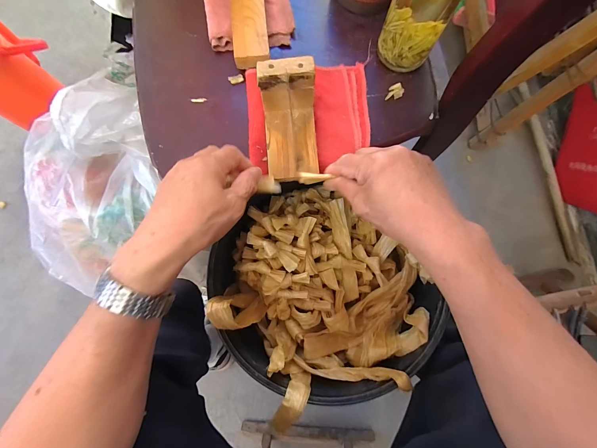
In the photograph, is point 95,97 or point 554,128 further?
point 554,128

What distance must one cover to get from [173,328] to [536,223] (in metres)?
0.938

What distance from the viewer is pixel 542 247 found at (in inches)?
31.06

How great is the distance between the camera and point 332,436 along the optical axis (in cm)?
66.8

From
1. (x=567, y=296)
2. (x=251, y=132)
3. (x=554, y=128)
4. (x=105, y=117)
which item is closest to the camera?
(x=251, y=132)

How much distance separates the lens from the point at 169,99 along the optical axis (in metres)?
0.373

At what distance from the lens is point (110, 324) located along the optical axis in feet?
0.660

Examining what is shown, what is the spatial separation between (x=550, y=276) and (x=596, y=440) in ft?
2.397

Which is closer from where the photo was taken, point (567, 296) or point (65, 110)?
point (65, 110)

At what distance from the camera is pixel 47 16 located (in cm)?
96.3

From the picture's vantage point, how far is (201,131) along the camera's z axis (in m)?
0.374

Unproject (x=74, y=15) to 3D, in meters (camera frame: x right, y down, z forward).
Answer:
(-0.760, -0.706, 0.955)

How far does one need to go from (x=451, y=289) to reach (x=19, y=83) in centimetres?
97.1

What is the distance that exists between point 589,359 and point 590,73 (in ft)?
2.055

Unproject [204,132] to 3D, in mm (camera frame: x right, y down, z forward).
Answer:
(-125, -122, 374)

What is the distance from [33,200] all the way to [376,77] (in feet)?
2.068

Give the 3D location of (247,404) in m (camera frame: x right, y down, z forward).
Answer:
(-0.128, 0.452, 0.704)

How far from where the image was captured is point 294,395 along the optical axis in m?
0.339

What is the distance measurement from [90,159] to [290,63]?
40.0 centimetres

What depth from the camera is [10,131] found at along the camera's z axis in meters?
0.837

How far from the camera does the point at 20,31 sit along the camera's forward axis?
0.940 metres

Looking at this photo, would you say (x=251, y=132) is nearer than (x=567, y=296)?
Yes

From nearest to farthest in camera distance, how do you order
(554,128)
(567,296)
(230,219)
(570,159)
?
(230,219) → (567,296) → (570,159) → (554,128)
